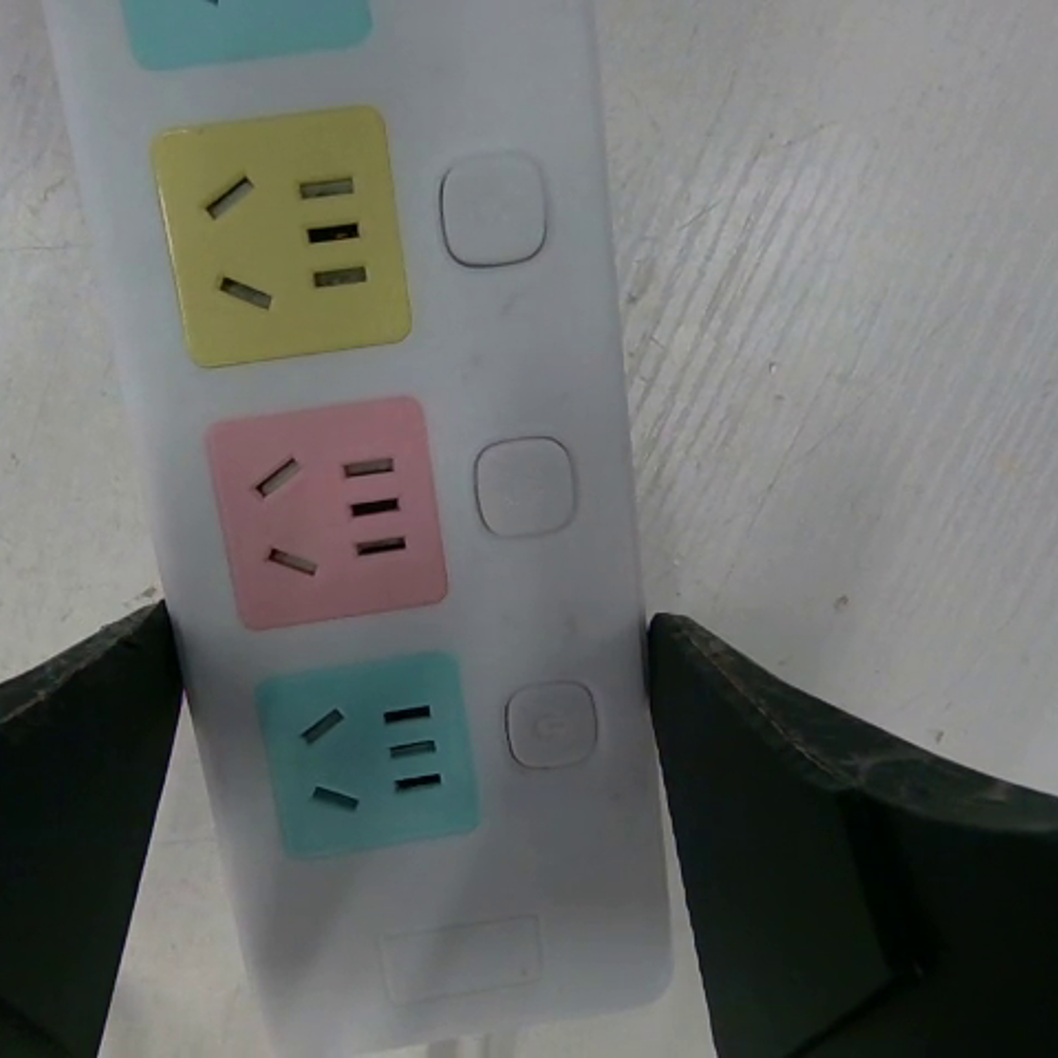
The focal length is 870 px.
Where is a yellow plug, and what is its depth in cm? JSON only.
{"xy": [276, 203], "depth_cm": 12.5}
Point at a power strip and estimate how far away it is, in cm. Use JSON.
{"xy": [344, 197], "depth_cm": 12.5}
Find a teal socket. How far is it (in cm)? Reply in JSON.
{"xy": [364, 739], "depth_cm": 14.2}
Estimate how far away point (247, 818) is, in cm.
14.4
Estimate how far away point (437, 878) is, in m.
0.149
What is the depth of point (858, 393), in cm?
16.5
